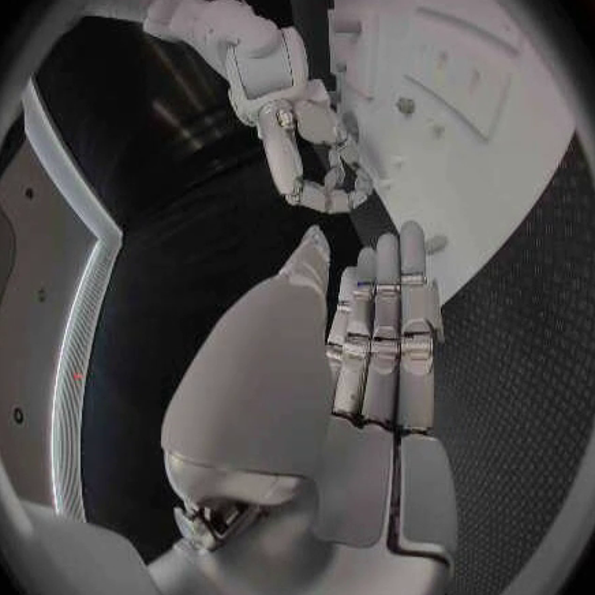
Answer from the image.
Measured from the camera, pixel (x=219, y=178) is 148 cm away.
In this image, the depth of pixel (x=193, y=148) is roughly 122 cm.
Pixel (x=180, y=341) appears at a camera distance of 83 cm.
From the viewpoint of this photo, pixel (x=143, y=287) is 104 cm away.
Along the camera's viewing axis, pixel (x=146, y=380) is 75 cm out.
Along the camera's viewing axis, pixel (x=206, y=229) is 117 cm out.
